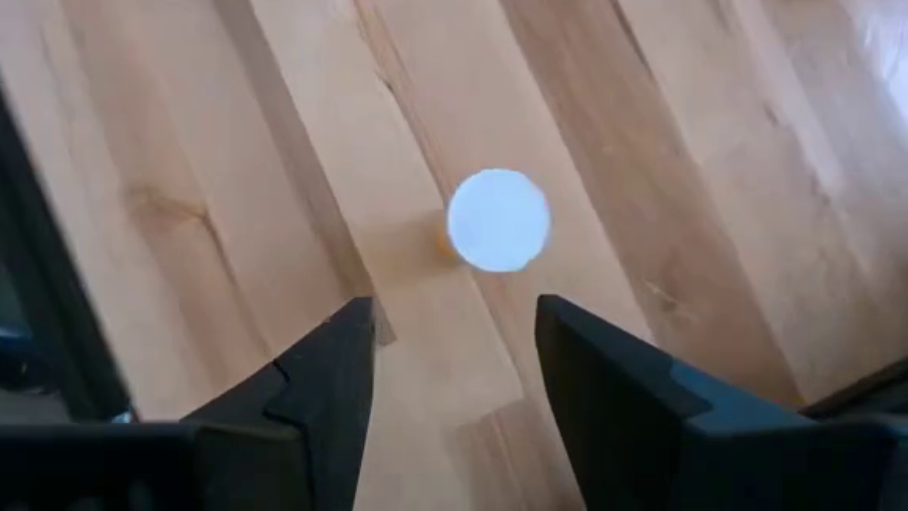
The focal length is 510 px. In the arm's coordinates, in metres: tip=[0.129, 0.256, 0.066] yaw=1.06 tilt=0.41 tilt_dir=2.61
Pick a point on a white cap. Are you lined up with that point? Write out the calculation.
White cap: at (497, 206)
Spot straight below the gripper: (441, 288)
Offset right in the picture ≈ 0.011 m
Offset up in the picture ≈ 0.026 m
Picture right, in the arm's axes = (cos(yaw), sin(yaw)) = (cos(1.06), sin(1.06)) = (0.489, 0.872)
Picture up, in the arm's axes = (-sin(yaw), cos(yaw)) = (-0.872, 0.489)
Move = offset right * picture right + offset up * picture up = 0.011 * (0.489, 0.872) + 0.026 * (-0.872, 0.489) = (-0.017, 0.022) m
Target = tip + move = (0.129, 0.256) + (-0.017, 0.022) = (0.112, 0.278) m
Length of the move = sqrt((-0.017)^2 + 0.022^2) = 0.028 m
Lined up (within 0.02 m)? 0.028 >= 0.02, so no
